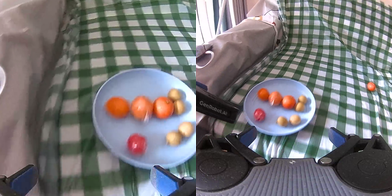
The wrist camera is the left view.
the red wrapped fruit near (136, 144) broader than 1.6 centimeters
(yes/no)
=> yes
